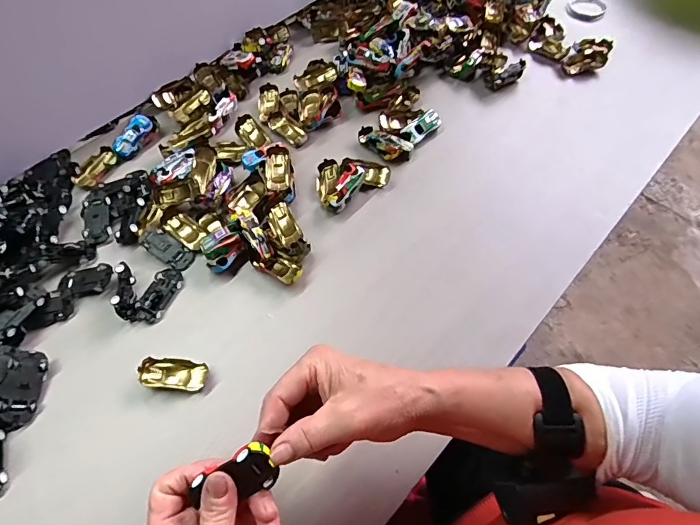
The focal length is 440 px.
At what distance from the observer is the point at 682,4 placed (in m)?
0.79

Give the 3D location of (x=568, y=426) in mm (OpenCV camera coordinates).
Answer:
(153, 115, 312)

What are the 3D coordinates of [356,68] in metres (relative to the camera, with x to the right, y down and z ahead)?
(0.008, -0.277, 0.625)

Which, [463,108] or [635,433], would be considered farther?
[463,108]

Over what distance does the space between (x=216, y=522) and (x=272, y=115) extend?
496mm

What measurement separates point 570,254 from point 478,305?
128 millimetres

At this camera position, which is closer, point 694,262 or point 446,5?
point 446,5

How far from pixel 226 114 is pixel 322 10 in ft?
0.90

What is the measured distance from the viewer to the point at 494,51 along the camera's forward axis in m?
0.68

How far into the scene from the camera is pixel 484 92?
64.8cm

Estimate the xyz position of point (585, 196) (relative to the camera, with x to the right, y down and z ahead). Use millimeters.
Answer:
(294, -83, 553)

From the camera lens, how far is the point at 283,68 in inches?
26.29

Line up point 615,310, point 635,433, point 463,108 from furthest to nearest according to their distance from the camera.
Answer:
point 615,310 → point 463,108 → point 635,433

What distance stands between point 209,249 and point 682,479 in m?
0.45

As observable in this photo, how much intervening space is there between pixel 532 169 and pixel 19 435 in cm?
64.3

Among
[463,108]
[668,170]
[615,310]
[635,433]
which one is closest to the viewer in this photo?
[635,433]

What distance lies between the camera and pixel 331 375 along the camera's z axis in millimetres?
302

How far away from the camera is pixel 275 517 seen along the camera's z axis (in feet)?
0.94

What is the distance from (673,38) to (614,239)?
0.77m

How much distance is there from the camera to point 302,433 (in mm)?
288

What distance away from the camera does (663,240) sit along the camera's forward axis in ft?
4.58

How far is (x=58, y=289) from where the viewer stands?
47.5 centimetres

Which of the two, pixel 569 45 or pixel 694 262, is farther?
pixel 694 262
